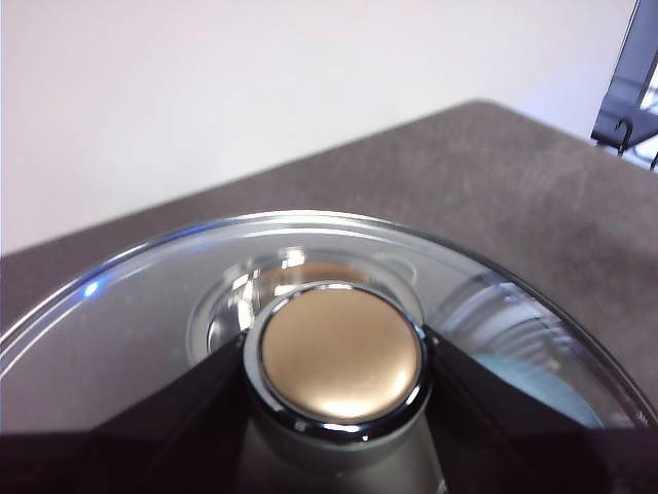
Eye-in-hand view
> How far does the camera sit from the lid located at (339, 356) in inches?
3.9
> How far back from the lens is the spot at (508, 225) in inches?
31.2
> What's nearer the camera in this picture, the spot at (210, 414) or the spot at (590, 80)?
spot at (210, 414)
